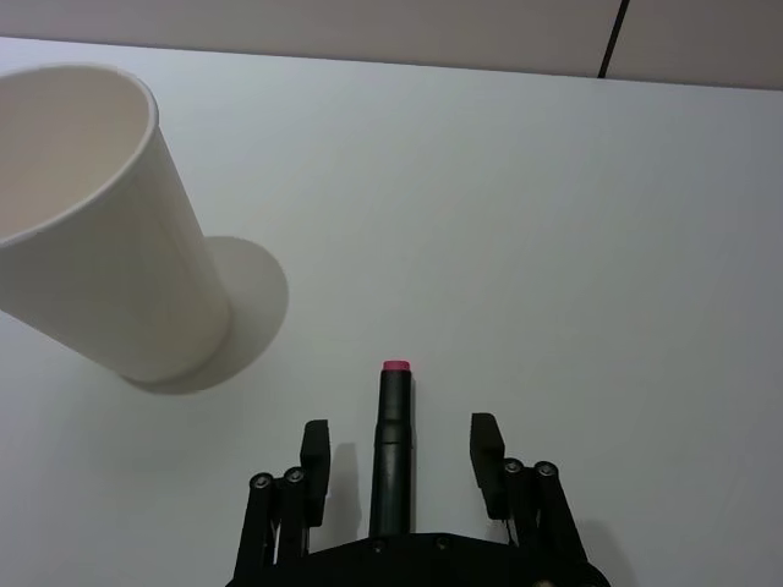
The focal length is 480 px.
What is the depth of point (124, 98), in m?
0.178
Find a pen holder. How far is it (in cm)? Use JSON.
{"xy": [99, 234], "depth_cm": 14.1}
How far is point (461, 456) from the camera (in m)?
0.208
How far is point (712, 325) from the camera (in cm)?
23.2
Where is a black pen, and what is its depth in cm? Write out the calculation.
Location: (392, 422)
Opposite edges: (375, 448), (413, 450)
Size in pixels = sqrt((413 - 375)**2 + (450 - 448)**2) = 38 px
Real size ~ 1.5 cm
Distance from the camera = focal length * real size / size in pixels = 480 * 1.5 / 38 = 18.9 cm
